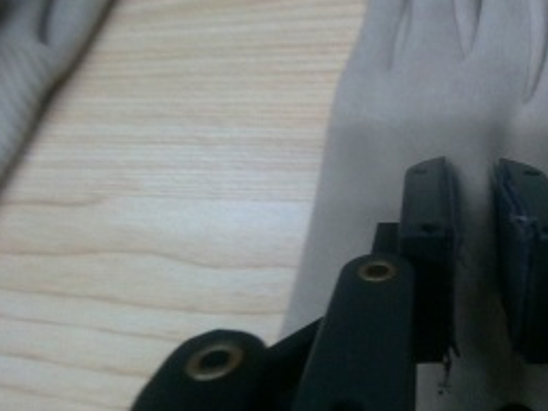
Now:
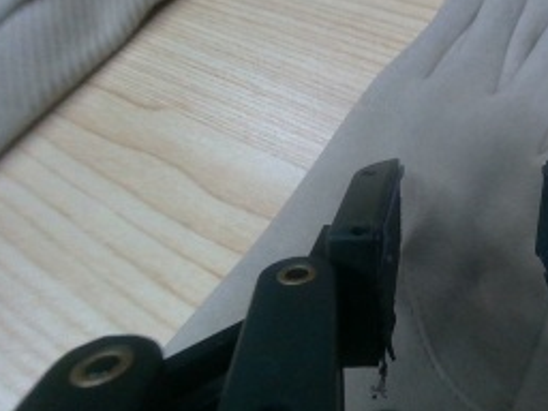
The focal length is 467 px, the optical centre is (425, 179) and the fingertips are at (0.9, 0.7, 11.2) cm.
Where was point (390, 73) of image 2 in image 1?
[352, 77]
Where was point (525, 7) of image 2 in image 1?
out of view
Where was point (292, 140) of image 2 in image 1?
[269, 177]
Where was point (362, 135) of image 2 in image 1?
[355, 148]
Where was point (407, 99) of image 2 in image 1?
[382, 95]
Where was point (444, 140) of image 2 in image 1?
[437, 115]
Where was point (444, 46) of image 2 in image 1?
[391, 33]
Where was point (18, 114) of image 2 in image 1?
out of view
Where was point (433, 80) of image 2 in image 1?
[399, 67]
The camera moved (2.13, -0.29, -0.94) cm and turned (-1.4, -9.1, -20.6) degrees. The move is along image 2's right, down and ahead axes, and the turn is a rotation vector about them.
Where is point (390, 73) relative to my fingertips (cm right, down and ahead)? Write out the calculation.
In image 1: (352, 77)
Lens distortion: small
With the camera's turn undone = (352, 77) rotated by (1.4, 9.1, 20.6) degrees = (467, 60)
Shift in x = 467 - 390 = 77 px
Pixels from centre = 467 - 425 = 42 px
Depth = (focal length * move right - pixels from centre * move ahead) / shift = (467 * 2.13 - 42 * (-0.94)) / 77 = (994.71 - (-39.48)) / 77 = 1034.19 / 77 = 13.4 cm
Right of the camera = (x - centre x) * depth / focal length = (390 - 425) * 13.4 / 467 = -1.0 cm
Down from the camera = (y - centre y) * depth / focal length = (73 - 179) * 13.4 / 467 = -3.0 cm
Offset = (right, down, depth) - fingertips = (-1.0, -3.0, 13.4) - (0.9, 0.7, 11.2) = (-1.9, -3.7, 2.2) cm
Would the fingertips close on that exact spot? no
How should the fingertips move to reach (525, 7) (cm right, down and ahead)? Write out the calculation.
In image 1: out of view, so can't triangulate
Estimated depth ≈ 15.2 cm
Right of the camera = (x - centre x) * depth / focal length = (525 - 425) * 15.2 / 467 = 3.3 cm
Down from the camera = (y - centre y) * depth / focal length = (7 - 179) * 15.2 / 467 = -5.6 cm
Offset = (right, down, depth) - fingertips = (3.3, -5.6, 15.2) - (0.9, 0.7, 11.2) = (2.4, -6.3, 4.0) cm
Would the fingertips close on that exact spot? no
